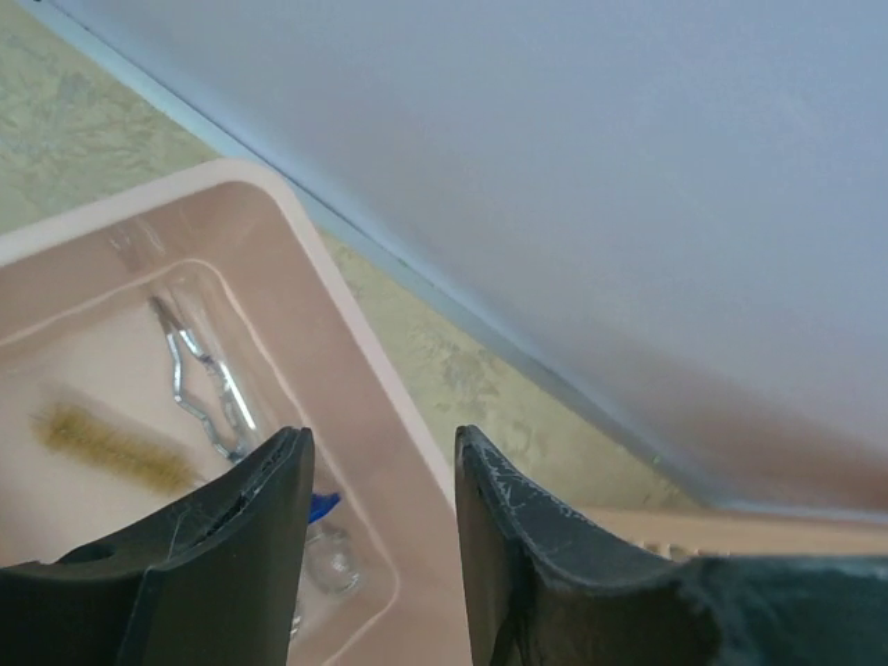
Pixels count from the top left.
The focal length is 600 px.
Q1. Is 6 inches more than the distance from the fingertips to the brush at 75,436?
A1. No.

